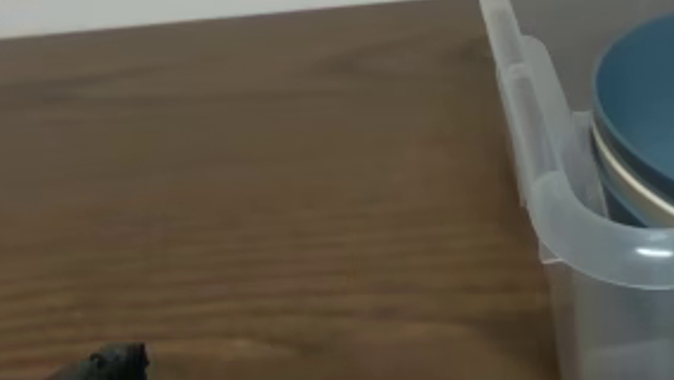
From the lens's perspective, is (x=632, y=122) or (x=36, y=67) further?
(x=36, y=67)

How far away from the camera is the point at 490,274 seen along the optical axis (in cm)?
34.9

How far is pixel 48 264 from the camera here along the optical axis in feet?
1.355

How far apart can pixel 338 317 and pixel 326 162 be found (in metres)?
0.120

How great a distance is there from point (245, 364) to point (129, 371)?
23.9 centimetres

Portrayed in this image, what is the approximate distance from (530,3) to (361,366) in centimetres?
20.3

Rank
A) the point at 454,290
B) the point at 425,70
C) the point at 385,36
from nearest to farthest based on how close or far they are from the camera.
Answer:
the point at 454,290 → the point at 425,70 → the point at 385,36

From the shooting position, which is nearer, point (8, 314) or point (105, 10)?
point (8, 314)

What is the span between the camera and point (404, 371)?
31.5 centimetres

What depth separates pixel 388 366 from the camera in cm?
31.9

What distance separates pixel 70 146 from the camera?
0.503 meters

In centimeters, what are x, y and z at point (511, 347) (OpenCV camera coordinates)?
(7.1, 6.4, 31.3)

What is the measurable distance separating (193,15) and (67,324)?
325 millimetres

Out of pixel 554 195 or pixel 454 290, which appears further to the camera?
pixel 454 290

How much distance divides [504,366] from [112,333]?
169mm

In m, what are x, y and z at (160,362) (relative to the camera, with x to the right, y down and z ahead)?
(-0.069, 0.069, 0.346)

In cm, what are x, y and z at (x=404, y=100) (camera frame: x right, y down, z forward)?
(4.4, -5.6, 48.7)

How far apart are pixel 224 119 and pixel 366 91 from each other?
0.293ft

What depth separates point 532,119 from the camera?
0.650 ft

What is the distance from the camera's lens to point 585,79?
0.414 metres

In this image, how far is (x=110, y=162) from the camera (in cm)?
48.0

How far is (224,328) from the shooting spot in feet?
1.159

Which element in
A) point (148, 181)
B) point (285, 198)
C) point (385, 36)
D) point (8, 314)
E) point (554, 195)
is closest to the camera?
point (554, 195)
